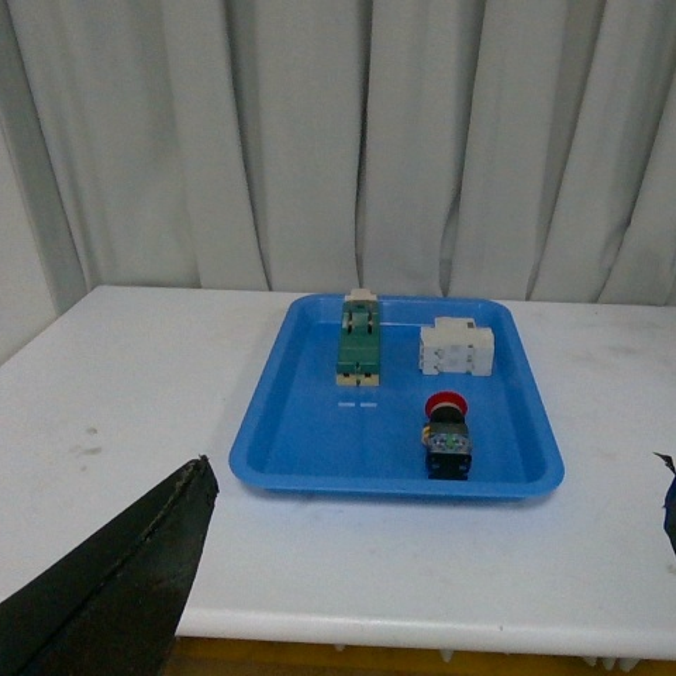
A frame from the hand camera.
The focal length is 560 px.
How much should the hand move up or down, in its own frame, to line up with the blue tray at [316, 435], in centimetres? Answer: You'd move 25.5cm down.
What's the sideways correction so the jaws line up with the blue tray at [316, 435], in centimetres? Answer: 6.9cm left, approximately.
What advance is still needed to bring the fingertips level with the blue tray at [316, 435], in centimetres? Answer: That'd be 32.3cm.
